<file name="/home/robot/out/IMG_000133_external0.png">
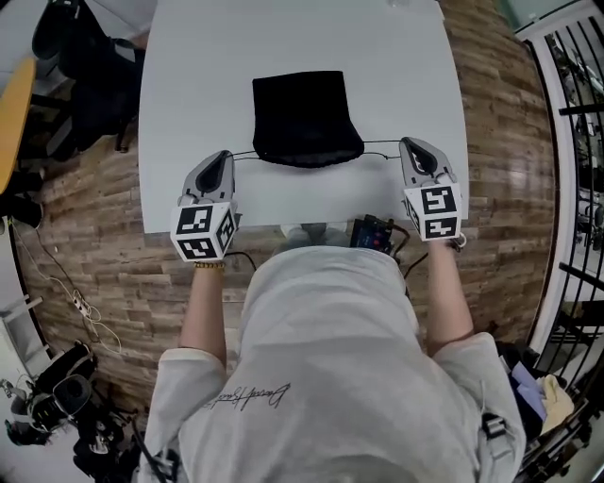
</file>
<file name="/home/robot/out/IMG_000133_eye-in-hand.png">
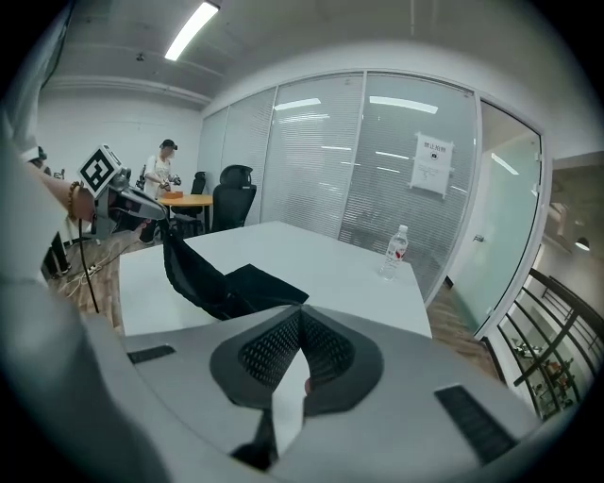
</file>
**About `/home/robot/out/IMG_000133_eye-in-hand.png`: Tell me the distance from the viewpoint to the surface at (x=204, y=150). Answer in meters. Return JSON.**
{"result_m": 2.35}

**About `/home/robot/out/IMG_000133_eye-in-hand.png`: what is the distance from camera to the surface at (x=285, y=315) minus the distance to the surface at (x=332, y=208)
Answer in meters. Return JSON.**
{"result_m": -1.29}

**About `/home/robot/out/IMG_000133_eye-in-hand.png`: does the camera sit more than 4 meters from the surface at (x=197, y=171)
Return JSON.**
{"result": false}

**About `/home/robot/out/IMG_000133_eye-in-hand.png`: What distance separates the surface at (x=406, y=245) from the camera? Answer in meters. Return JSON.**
{"result_m": 0.47}

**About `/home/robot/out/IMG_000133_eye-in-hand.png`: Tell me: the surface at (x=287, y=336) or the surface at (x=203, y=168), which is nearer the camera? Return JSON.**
{"result": "surface at (x=287, y=336)"}

